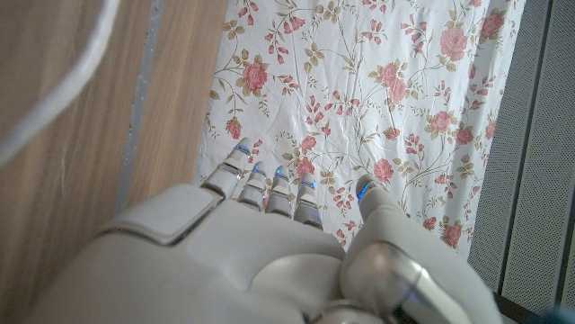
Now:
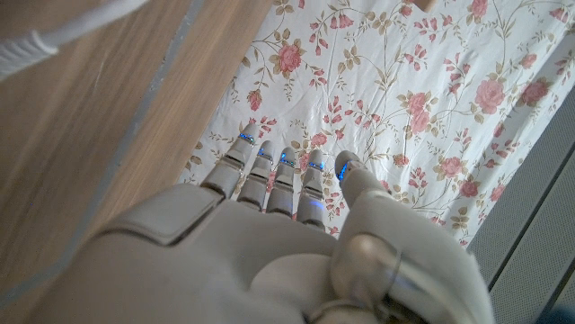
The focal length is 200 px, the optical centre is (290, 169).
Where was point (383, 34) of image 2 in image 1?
[336, 22]
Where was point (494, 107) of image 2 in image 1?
[461, 52]
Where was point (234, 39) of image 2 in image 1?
[196, 78]
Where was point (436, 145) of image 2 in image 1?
[420, 107]
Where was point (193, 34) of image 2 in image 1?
[153, 90]
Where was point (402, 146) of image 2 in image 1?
[388, 119]
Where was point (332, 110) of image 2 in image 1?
[312, 110]
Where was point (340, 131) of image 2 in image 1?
[326, 127]
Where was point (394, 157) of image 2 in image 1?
[385, 132]
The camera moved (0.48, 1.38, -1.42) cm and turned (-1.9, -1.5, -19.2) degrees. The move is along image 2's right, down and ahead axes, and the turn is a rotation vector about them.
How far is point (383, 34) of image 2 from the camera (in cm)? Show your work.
Match in image 1: (336, 22)
Lens distortion: small, but non-square pixels can throw off triangulation
Estimated depth ≈ 50.6 cm
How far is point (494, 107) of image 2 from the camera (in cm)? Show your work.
Match in image 1: (461, 52)
Lens distortion: small, but non-square pixels can throw off triangulation
Estimated depth ≈ 55.7 cm
